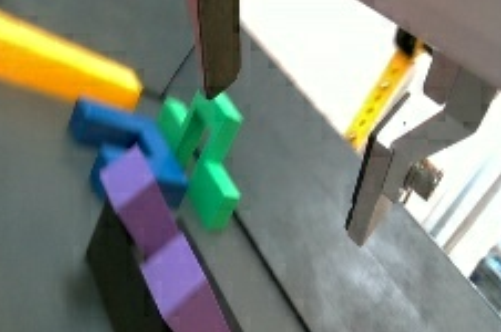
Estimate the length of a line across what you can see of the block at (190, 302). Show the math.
Actual size ≈ 3.3 cm
Edges: (162, 317), (212, 292)
Apparent size = √((212 - 162)² + (317 - 292)²) = 56 px
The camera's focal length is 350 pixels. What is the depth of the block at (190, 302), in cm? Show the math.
Distance = focal length · actual size / apparent size = 350 · 3.3 / 56 = 20.6 cm
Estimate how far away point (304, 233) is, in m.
0.478
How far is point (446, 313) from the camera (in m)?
0.426
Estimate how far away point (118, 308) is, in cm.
25.7
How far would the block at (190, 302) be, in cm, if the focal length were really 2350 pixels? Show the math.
Distance = focal length · actual size / apparent size = 2350 · 3.3 / 56 = 138.5 cm
